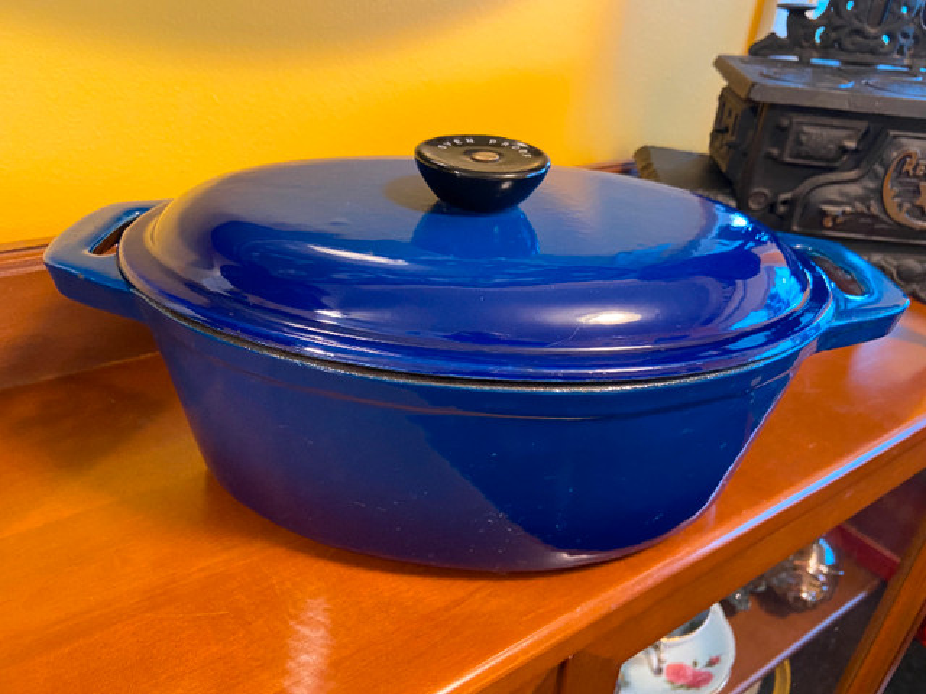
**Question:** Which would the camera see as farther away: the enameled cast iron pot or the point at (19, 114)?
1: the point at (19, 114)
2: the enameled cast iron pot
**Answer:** 1

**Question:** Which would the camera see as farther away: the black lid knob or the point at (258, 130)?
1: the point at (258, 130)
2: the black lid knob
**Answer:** 1

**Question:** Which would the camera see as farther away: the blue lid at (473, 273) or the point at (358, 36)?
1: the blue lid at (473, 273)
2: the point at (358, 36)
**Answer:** 2

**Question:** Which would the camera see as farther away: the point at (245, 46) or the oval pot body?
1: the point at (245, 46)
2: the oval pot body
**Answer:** 1

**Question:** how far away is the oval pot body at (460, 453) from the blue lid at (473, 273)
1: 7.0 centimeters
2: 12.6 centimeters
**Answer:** 1

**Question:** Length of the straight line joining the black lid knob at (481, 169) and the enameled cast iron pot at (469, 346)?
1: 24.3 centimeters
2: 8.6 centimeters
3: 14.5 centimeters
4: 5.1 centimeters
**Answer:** 2

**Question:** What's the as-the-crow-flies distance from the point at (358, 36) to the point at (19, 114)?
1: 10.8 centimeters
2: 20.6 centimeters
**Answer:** 2

